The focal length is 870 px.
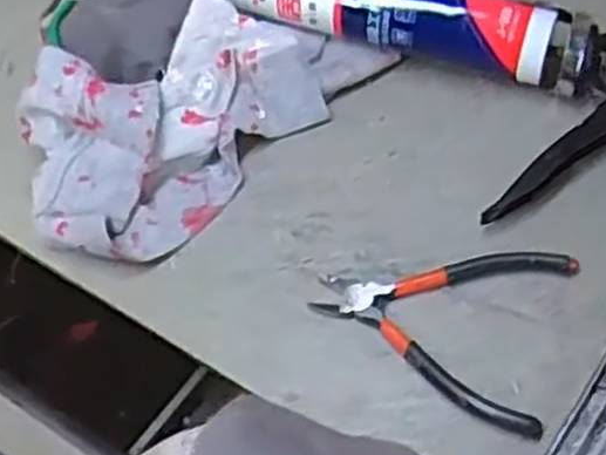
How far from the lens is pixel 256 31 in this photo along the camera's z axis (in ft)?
1.976

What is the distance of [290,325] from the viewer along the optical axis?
514mm

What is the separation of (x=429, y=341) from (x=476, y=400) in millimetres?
50

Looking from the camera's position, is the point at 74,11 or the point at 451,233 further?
the point at 74,11

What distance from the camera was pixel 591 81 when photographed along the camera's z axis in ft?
1.836

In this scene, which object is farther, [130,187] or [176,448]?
[130,187]

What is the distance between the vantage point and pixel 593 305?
0.493 meters

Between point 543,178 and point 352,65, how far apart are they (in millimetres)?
162

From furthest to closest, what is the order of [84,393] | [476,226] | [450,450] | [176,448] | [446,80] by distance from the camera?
[84,393]
[446,80]
[476,226]
[450,450]
[176,448]

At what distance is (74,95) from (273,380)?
0.710 ft

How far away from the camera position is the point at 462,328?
1.621ft

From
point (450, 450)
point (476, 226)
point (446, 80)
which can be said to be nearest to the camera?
point (450, 450)

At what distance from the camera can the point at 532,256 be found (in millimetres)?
499

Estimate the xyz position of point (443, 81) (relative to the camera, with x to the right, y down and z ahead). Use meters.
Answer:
(0.099, -0.103, 0.614)

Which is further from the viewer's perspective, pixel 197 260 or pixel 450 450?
pixel 197 260

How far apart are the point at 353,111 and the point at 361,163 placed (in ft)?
0.148

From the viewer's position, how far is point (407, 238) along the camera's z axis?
54.0cm

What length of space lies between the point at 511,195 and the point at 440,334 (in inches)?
3.98

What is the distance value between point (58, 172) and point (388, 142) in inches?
8.30

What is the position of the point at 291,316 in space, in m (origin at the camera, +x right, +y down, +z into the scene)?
(-0.006, 0.053, 0.519)

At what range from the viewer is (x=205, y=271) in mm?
550

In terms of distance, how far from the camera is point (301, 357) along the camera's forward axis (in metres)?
0.499

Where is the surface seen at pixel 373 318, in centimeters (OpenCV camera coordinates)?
(4.0, 5.2, 49.8)
